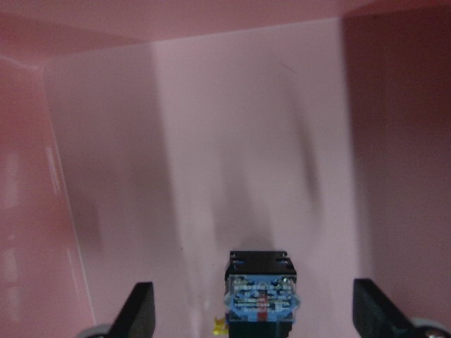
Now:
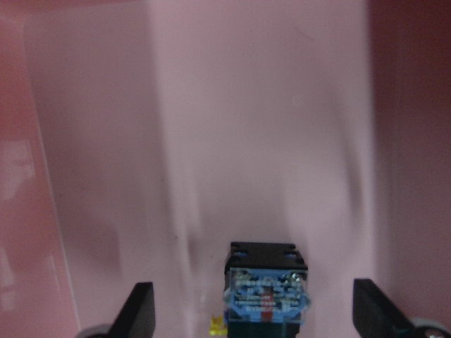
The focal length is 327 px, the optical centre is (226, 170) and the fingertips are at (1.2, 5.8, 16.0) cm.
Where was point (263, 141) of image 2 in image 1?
[255, 162]
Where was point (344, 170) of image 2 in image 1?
[326, 183]
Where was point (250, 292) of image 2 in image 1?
[247, 295]
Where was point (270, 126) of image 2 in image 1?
[261, 147]
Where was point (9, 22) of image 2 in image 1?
[30, 67]
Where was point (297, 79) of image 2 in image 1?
[283, 106]
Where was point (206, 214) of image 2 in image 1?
[207, 227]
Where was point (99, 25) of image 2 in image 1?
[109, 65]
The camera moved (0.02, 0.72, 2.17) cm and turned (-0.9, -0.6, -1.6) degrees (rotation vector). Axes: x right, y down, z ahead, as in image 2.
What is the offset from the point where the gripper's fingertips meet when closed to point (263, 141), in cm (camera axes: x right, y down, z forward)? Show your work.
In image 1: (255, 162)
Lens distortion: small
Without the rotation = (255, 162) rotated by (0.9, 0.6, 1.6) degrees = (259, 158)
Disparity in y = 158 - 141 = 17 px
Pixels from centre = 158 - 170 = -12 px
Depth = (focal length · move down - pixels from centre · move ahead) / disparity = (327 · 0.72 - (-12) · 2.17) / 17 = (235.44 - (-26.04)) / 17 = 261.48 / 17 = 15.4 cm
Right of the camera = (x - centre x) · depth / focal length = (263 - 226) · 15.4 / 327 = 1.7 cm
Down from the camera = (y - centre y) · depth / focal length = (141 - 170) · 15.4 / 327 = -1.4 cm
Offset = (right, down, depth) - fingertips = (1.7, -1.4, 15.4) - (1.2, 5.8, 16.0) = (0.5, -7.2, -0.6) cm
Would the fingertips close on that exact spot? no
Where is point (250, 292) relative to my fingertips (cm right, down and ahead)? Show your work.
In image 1: (247, 295)
Lens distortion: small
Without the rotation = (247, 295) rotated by (0.9, 0.6, 1.6) degrees = (247, 290)
Disparity in x = 247 - 250 = -3 px, too small to triangulate
Depth ≈ 13.7 cm
Right of the camera = (x - centre x) · depth / focal length = (250 - 226) · 13.7 / 327 = 1.0 cm
Down from the camera = (y - centre y) · depth / focal length = (292 - 170) · 13.7 / 327 = 5.1 cm
Offset = (right, down, depth) - fingertips = (1.0, 5.1, 13.7) - (1.2, 5.8, 16.0) = (-0.2, -0.7, -2.3) cm
Would the fingertips close on that exact spot? yes
